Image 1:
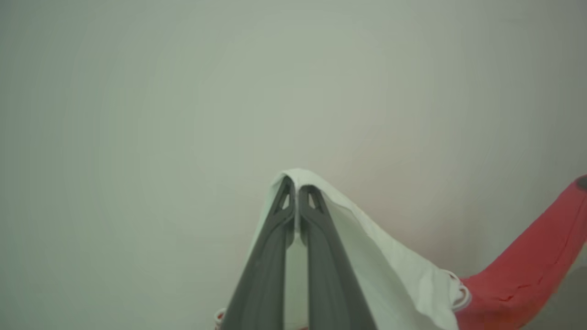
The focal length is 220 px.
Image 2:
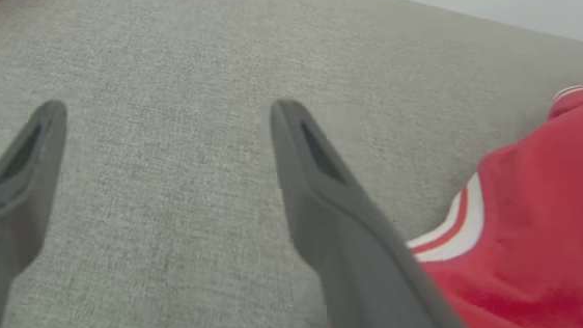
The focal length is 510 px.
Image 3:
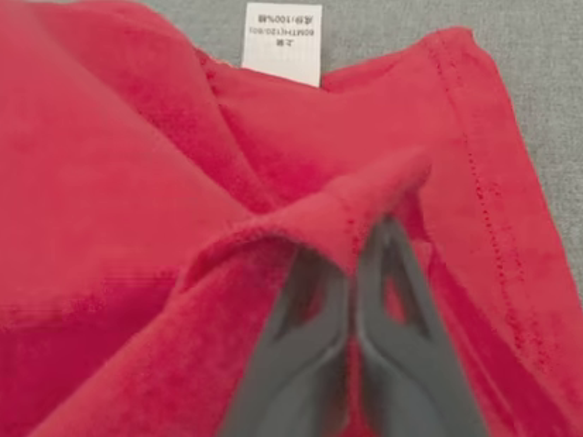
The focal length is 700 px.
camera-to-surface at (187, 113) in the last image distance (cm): 19.4
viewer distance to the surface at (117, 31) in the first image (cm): 28.1
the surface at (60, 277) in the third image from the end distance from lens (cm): 27.4
